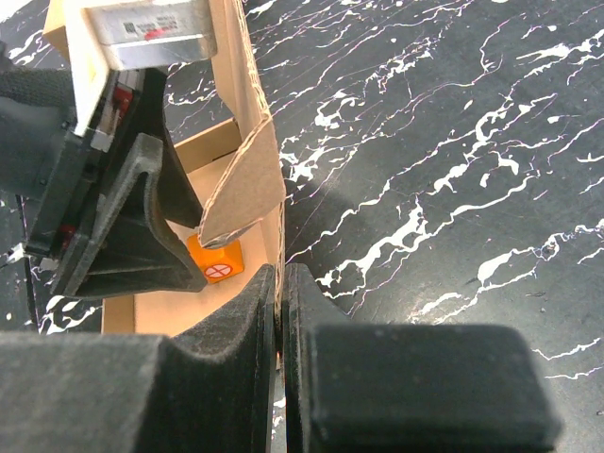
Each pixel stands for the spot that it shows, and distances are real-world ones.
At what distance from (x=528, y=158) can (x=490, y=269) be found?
0.088 meters

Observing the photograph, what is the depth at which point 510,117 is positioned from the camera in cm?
27.5

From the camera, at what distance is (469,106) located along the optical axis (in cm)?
29.0

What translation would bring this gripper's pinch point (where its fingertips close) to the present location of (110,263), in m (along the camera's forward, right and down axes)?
(0.042, -0.091, 0.001)

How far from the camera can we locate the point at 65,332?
318 millimetres

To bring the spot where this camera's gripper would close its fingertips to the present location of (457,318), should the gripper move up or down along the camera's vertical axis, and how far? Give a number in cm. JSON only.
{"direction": "down", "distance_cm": 3.9}

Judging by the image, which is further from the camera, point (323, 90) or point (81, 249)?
point (323, 90)

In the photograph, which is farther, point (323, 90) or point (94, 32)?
point (323, 90)

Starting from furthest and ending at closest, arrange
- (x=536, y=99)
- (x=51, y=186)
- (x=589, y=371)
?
1. (x=536, y=99)
2. (x=589, y=371)
3. (x=51, y=186)

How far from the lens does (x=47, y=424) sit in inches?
1.15

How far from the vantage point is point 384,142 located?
0.299m

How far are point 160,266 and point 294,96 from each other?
0.215 meters

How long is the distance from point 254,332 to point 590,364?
8.31 inches

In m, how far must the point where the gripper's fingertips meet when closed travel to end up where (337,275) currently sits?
0.123

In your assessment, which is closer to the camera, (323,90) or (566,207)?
(566,207)

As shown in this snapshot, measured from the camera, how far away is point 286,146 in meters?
0.327

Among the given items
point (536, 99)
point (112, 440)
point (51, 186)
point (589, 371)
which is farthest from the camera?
point (536, 99)

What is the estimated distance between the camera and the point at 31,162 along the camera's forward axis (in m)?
0.162

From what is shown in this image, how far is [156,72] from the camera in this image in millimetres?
201

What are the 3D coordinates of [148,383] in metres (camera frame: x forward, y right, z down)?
(0.035, -0.015, 0.015)

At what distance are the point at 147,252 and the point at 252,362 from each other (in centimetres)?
13.7

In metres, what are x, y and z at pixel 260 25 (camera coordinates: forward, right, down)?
(0.407, -0.047, -0.225)

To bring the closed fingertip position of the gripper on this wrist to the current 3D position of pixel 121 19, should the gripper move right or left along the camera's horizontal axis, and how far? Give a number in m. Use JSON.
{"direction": "left", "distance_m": 0.054}

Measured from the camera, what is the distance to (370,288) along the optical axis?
25.6cm

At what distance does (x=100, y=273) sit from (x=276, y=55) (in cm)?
28.7

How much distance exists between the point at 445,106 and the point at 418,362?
11.99 inches

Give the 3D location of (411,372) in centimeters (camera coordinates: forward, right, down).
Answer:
(3.2, 0.9, 1.2)
